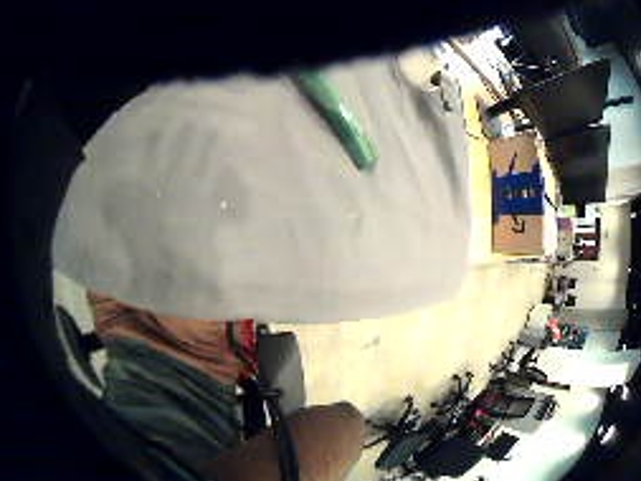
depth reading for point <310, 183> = 7.9 inches.
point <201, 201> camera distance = 6.6 inches.
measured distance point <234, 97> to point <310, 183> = 5.0 inches.
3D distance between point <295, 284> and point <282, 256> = 1.2 inches.
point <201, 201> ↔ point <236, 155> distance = 2.2 inches.
